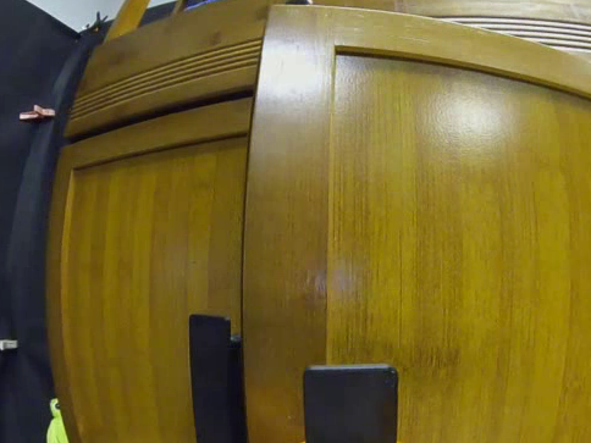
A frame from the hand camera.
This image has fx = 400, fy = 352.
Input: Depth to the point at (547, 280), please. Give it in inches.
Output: 5.9 inches.
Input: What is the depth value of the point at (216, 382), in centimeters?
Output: Maybe 22.4 centimeters.
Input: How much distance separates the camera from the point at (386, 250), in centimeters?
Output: Maybe 16.0 centimeters.
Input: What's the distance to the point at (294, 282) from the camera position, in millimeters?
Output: That's 160 millimeters.
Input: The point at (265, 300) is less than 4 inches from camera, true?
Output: no
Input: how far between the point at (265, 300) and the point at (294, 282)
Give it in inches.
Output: Roughly 0.6 inches in a straight line.
